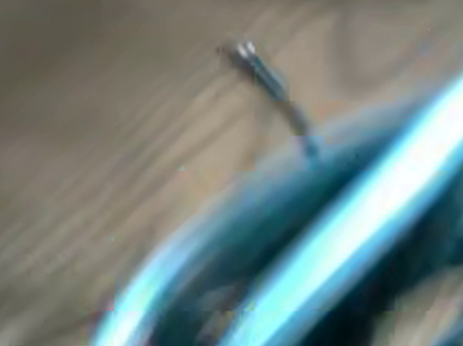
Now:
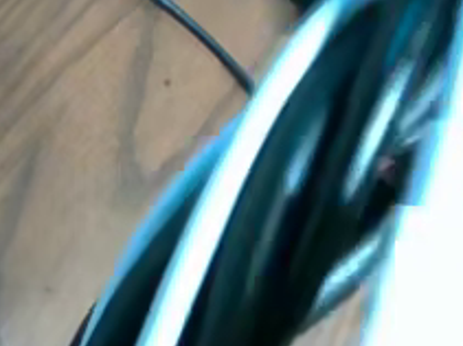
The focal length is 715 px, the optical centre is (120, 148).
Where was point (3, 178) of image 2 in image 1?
[121, 256]
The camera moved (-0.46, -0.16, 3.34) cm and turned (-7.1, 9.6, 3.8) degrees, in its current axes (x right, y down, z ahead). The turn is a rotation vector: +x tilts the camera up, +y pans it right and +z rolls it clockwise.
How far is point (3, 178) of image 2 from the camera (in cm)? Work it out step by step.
In image 1: (121, 256)
Lens distortion: small
Corrected for the turn = (121, 256) rotated by (7.1, -9.6, -3.8) degrees = (5, 171)
Disparity in y = 171 − 178 = -7 px, too small to triangulate
Estimated depth ≈ 29.2 cm
